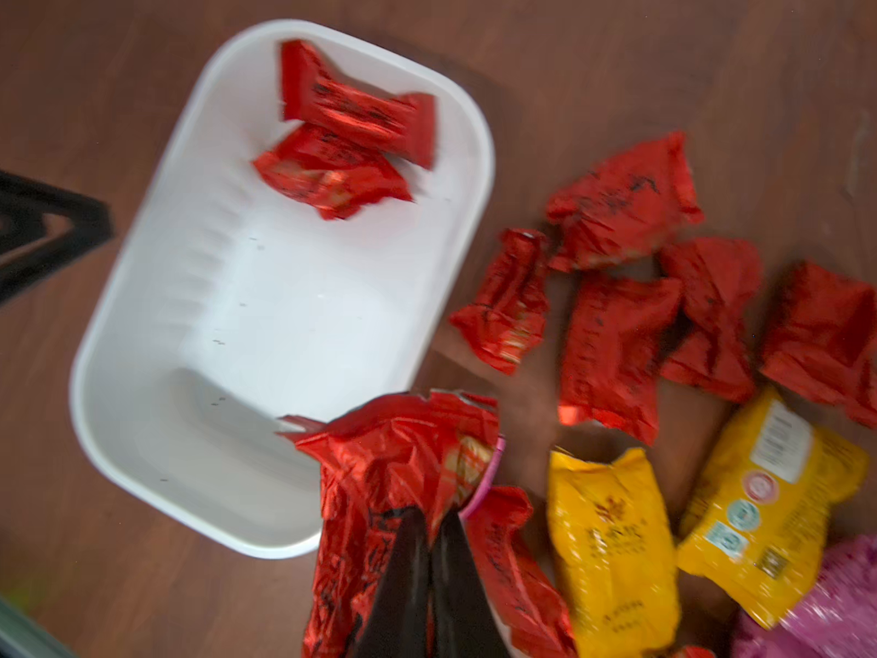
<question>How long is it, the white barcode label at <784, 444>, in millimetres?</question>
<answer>Looks like 34 mm.</answer>
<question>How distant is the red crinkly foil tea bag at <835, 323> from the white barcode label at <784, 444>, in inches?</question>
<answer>The distance is about 2.8 in.</answer>
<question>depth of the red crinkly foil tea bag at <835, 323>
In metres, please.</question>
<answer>0.207 m, roughly.</answer>
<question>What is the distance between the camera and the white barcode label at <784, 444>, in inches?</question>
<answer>Somewhere near 7.9 in.</answer>
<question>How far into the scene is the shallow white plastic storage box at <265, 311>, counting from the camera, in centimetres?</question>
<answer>I'd say 25.2 cm.</answer>
